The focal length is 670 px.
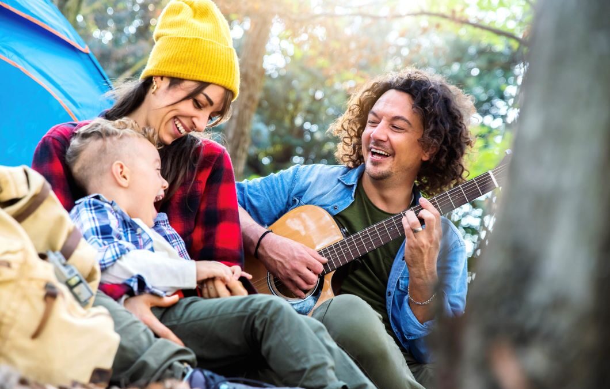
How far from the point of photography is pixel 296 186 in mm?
3285

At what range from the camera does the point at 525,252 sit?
2.79ft

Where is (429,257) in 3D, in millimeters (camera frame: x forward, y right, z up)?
(2787, 519, -261)

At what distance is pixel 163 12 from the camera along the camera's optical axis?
2.67m

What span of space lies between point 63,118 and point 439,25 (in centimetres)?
406

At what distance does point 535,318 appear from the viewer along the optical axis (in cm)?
84

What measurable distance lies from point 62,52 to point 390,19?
121 inches

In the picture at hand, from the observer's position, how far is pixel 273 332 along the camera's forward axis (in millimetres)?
1838

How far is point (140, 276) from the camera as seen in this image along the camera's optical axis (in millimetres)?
1884

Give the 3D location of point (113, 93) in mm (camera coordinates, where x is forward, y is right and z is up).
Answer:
(2721, -780, 412)

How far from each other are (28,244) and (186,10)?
1.42 metres

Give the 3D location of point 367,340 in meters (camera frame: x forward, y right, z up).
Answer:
(2.24, 0.21, -0.49)

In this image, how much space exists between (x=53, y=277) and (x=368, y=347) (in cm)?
111

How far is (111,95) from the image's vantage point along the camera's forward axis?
2898 mm

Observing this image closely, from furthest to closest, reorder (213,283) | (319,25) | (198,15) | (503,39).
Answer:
(503,39) > (319,25) > (198,15) > (213,283)

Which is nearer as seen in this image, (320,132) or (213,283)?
(213,283)

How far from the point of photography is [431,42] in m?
10.8

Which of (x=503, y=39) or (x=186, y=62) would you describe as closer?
(x=186, y=62)

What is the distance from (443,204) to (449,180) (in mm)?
265

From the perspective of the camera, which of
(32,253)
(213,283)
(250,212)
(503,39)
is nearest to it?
(32,253)

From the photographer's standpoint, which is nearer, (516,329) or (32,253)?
(516,329)

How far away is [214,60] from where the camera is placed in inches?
99.2

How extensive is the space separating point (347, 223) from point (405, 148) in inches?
17.6
